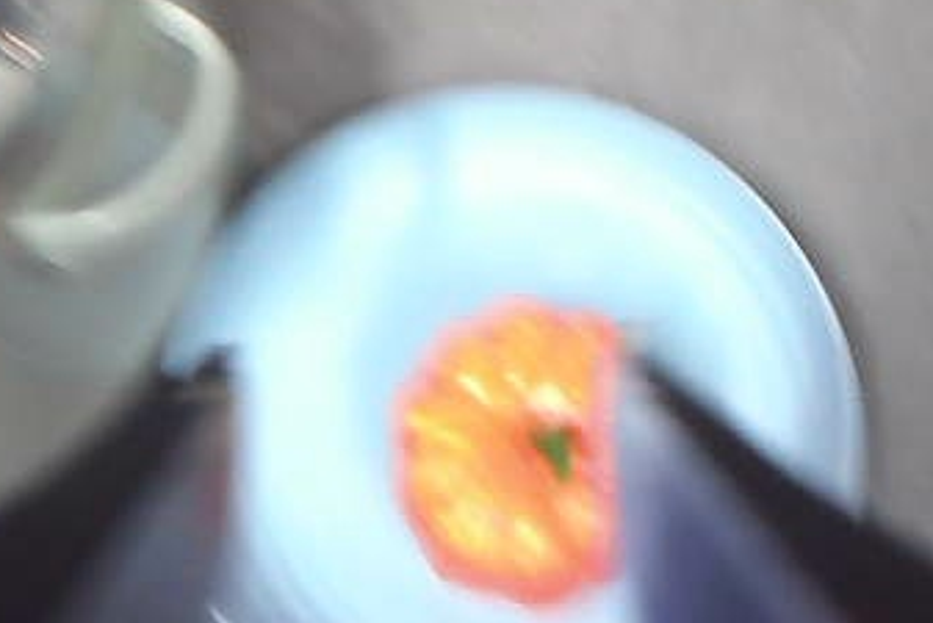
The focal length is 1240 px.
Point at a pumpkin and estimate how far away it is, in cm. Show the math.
Pixel: (513, 441)
Edge pixels: (498, 597), (511, 299)
Size in the image = √((511 - 498)² + (597 - 299)²) = 298 px
Physical size ≈ 7.7 cm
Distance = focal length × physical size / size in the image = 1240 × 7.7 / 298 = 32.0 cm
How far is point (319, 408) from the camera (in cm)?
39.0
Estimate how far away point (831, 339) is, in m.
0.358
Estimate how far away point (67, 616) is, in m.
0.080
